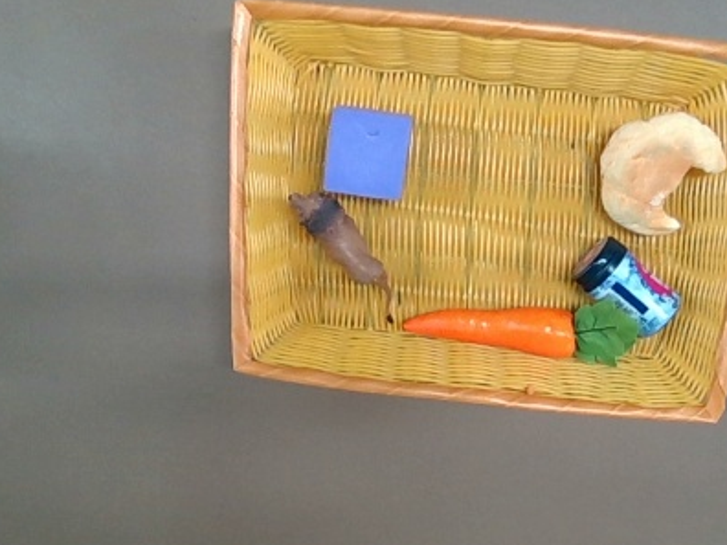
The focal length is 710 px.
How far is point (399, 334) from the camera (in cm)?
60.6
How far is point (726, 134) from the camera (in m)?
0.538
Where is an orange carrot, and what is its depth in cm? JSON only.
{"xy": [535, 331], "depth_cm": 58.1}
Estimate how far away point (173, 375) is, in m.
0.627
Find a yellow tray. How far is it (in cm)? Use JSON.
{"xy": [514, 101], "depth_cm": 57.5}
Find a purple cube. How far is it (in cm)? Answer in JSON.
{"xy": [368, 147], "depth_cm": 53.1}
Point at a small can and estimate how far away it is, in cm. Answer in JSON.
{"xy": [608, 272], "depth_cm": 55.7}
